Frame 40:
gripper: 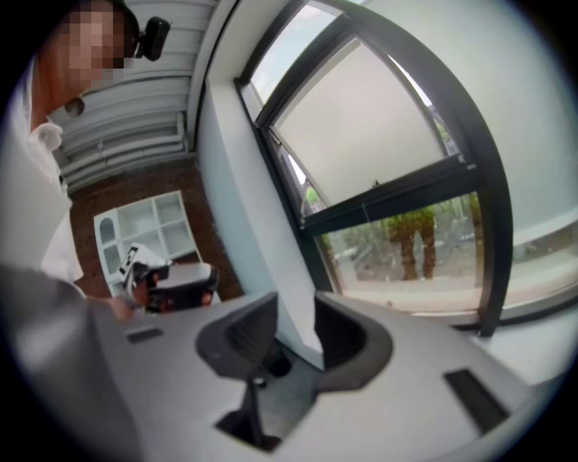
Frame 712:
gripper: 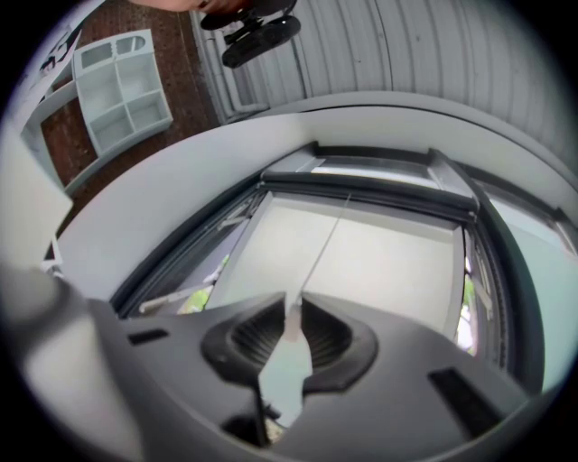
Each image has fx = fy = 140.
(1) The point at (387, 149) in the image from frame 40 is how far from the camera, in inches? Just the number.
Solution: 23
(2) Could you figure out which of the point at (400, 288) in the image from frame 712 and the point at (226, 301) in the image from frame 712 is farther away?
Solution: point at (226, 301) in the image from frame 712
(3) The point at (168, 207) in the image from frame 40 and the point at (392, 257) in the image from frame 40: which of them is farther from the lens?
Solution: point at (168, 207) in the image from frame 40
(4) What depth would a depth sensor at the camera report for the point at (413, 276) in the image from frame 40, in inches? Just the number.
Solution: 25
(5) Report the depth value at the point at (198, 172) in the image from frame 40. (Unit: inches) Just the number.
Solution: 64
